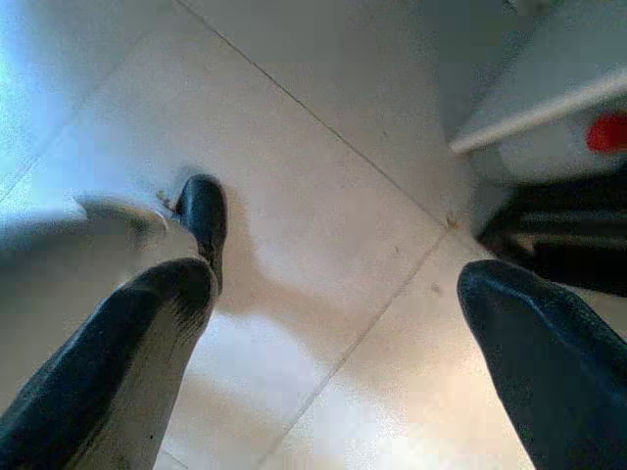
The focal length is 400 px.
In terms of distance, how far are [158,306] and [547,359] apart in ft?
0.230

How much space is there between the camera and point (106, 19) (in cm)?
60.0

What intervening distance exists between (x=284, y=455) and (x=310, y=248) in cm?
36.9

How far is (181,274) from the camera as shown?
8.7 centimetres

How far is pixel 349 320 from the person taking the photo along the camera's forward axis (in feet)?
2.227

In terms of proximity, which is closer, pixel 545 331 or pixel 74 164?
pixel 545 331

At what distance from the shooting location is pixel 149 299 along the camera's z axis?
0.238ft

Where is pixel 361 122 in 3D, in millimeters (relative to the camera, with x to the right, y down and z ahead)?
(88, -182, 653)

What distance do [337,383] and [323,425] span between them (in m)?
0.080

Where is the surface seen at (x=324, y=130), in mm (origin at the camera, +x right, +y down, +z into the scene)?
(27, -167, 647)

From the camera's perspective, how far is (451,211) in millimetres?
682

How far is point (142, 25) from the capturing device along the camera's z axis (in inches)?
23.85

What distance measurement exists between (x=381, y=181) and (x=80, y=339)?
2.068ft

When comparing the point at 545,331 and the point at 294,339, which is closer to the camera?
the point at 545,331

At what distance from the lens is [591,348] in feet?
0.201

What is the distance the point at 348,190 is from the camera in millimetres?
660

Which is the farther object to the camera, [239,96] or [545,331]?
[239,96]

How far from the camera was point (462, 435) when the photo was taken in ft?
2.371

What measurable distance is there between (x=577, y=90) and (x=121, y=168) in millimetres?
618

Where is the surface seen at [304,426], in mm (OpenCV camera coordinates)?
(-6, 340, 688)

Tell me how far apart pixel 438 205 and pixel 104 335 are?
67.0 centimetres
